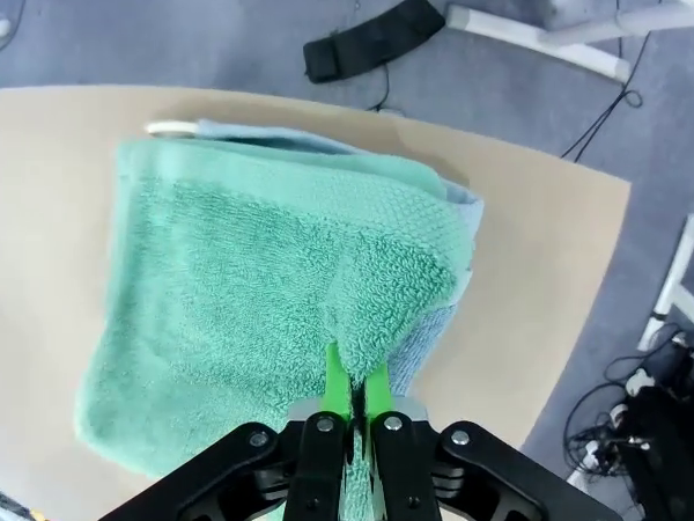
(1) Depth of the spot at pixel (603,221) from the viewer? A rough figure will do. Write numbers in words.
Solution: eight inches
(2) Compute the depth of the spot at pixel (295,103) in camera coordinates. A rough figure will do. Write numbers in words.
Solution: eight inches
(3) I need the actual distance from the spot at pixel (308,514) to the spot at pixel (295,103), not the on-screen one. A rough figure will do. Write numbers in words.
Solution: seven inches
